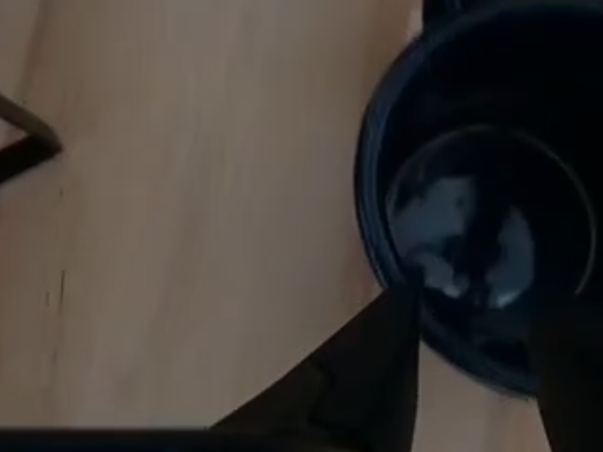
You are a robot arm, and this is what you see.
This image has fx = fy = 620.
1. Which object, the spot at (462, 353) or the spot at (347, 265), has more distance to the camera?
The farther one is the spot at (347, 265).
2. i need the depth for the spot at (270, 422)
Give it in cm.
Roughly 6.3 centimeters.
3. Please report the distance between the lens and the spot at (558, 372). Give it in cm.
Close to 8.2 centimeters.
